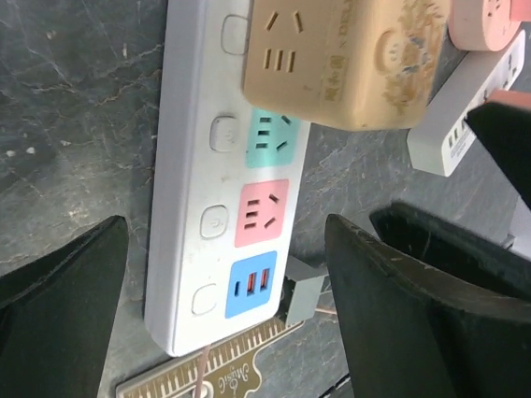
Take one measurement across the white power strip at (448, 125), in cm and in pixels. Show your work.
Physical size ≈ 12.9 cm
Edges: (418, 169), (501, 51)
Size in pixels = √((501 − 418)² + (169 − 51)²) = 144 px
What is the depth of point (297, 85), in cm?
15.1
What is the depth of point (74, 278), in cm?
9.7
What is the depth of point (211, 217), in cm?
18.8
